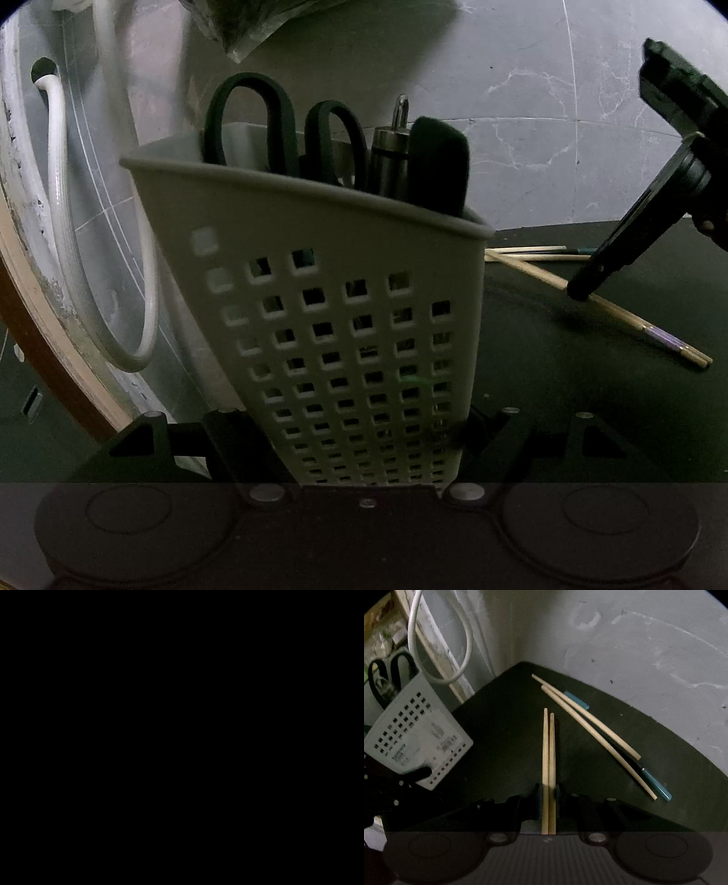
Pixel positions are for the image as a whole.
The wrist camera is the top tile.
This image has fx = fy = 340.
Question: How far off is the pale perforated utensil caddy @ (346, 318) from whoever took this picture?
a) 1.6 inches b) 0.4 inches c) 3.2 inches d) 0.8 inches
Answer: c

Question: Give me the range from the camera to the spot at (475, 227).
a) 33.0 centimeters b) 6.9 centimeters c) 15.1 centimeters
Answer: b

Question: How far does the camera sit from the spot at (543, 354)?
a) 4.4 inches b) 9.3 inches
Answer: b

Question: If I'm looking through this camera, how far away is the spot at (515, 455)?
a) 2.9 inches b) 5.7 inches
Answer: a

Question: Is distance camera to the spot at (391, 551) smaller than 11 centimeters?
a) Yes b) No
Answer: a

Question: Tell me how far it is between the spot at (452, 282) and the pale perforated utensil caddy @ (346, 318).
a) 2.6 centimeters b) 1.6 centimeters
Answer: a

